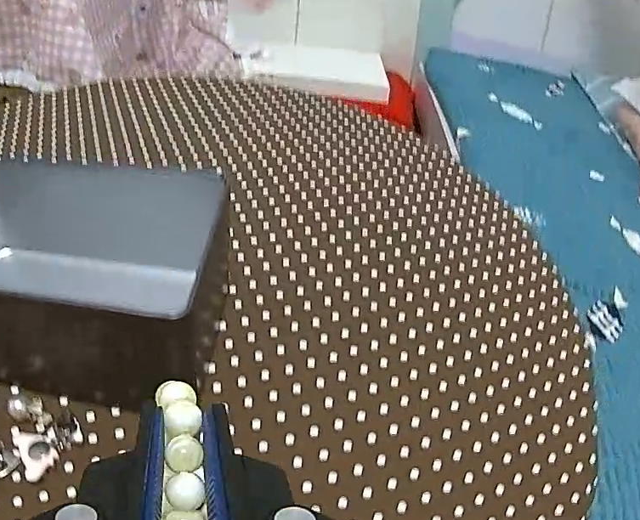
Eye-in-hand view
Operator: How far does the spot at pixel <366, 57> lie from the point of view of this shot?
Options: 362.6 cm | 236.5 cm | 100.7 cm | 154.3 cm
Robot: 154.3 cm
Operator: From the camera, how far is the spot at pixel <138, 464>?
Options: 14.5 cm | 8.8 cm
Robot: 8.8 cm
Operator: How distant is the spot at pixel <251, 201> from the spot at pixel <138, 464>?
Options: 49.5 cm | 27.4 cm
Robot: 27.4 cm
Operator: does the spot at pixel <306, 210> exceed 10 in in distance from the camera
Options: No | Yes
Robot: Yes
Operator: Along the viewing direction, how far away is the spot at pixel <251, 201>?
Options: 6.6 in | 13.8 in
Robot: 13.8 in
